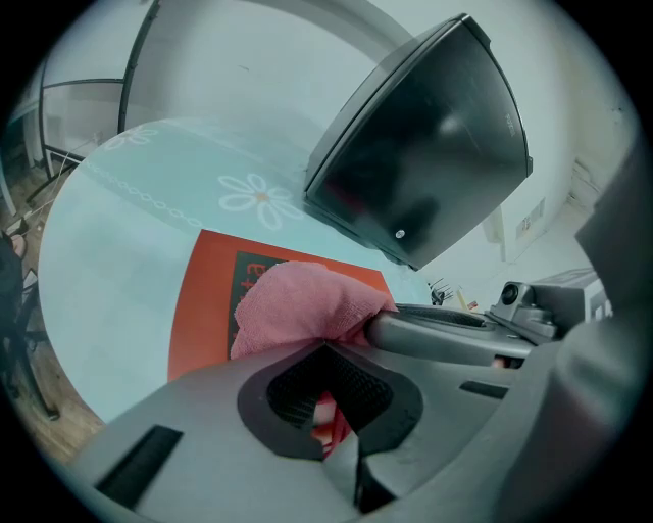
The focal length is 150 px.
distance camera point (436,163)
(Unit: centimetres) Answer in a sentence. From the lens, point (436,163) is about 20 centimetres away.
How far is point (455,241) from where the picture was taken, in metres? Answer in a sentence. Point (455,241) lies at roughly 0.35 metres from the camera.
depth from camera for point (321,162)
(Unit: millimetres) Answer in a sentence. Point (321,162) has a depth from the camera of 243 millimetres.
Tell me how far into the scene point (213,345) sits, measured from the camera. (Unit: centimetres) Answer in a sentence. The camera sees point (213,345) at a depth of 7 centimetres.
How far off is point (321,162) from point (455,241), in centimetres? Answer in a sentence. Measured in 3D, the distance from point (455,241) to point (321,162) is 39 centimetres.
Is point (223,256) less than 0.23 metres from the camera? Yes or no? yes
